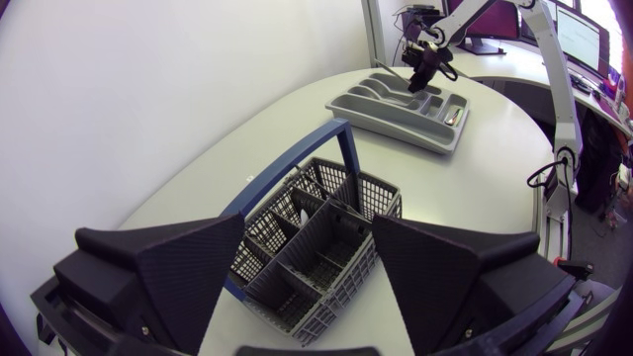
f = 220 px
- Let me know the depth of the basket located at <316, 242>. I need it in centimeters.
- around 28.7 cm
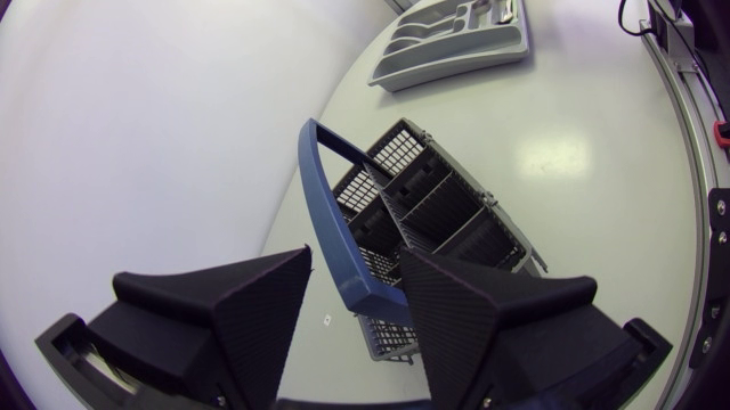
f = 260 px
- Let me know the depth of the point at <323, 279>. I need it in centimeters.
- around 45.4 cm
